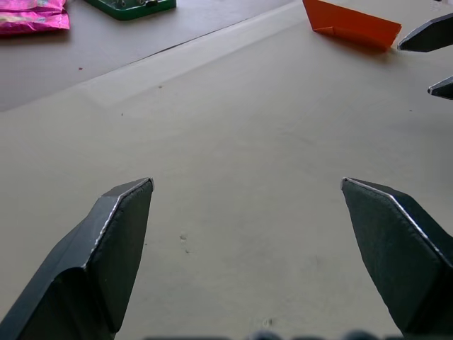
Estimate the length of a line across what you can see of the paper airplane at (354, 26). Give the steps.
Actual size ≈ 12.3 cm
Edge pixels: (307, 13), (395, 38)
Apparent size = √((395 - 307)² + (38 - 13)²) = 91 px
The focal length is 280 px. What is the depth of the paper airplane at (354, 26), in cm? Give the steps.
Distance = focal length · actual size / apparent size = 280 · 12.3 / 91 = 37.8 cm
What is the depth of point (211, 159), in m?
0.231
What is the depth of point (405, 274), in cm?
6.8
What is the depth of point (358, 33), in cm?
37.3
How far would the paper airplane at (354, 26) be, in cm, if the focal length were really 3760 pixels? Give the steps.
Distance = focal length · actual size / apparent size = 3760 · 12.3 / 91 = 508.2 cm
